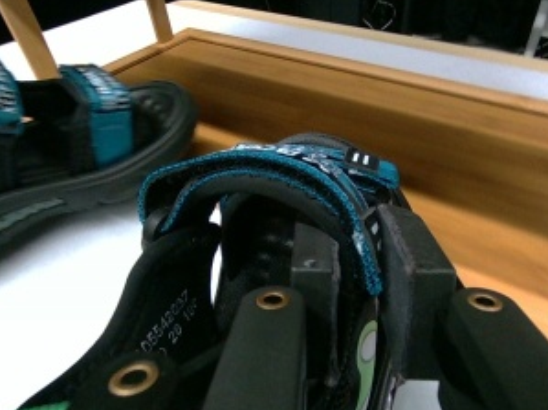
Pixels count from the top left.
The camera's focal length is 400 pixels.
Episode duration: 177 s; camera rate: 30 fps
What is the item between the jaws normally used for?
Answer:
It is worn on the foot for walking.
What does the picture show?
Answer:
A robot gripper holds the strap of a black and teal sandal, with another sandal to the left and a wooden panel behind.
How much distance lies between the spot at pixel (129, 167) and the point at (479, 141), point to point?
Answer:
The distance is about 23.6 centimetres.
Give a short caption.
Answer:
Gripper grasping a teal-strapped sandal
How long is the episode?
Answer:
177 s
